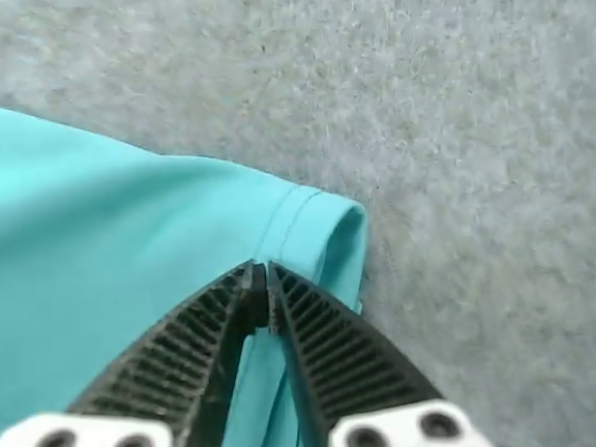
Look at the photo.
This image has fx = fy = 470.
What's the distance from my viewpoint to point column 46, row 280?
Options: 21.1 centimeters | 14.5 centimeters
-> 14.5 centimeters
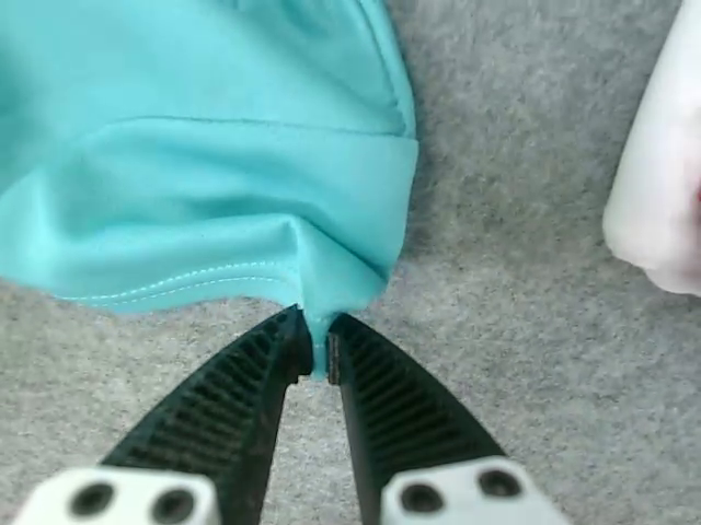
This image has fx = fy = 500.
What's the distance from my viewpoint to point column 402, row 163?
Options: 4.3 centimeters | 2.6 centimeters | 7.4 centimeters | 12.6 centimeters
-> 12.6 centimeters
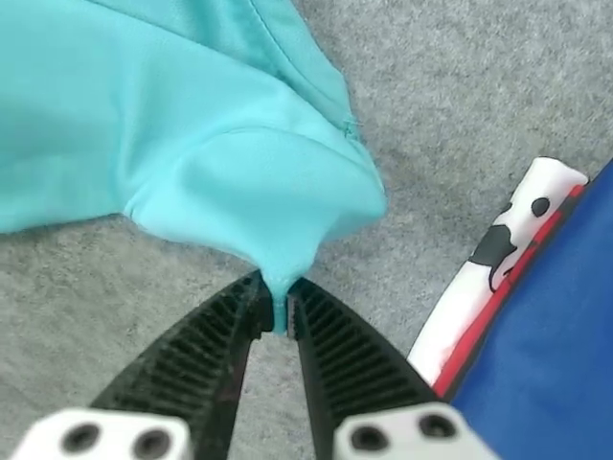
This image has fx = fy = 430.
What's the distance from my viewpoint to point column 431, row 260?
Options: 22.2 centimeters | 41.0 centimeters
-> 22.2 centimeters
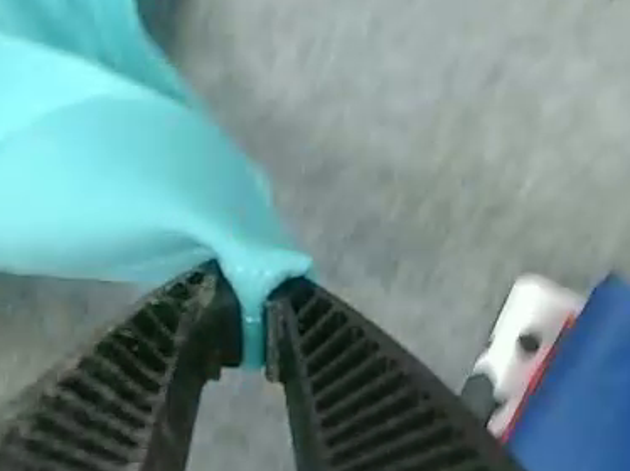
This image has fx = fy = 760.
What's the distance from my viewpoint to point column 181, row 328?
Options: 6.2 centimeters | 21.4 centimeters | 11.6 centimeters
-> 11.6 centimeters
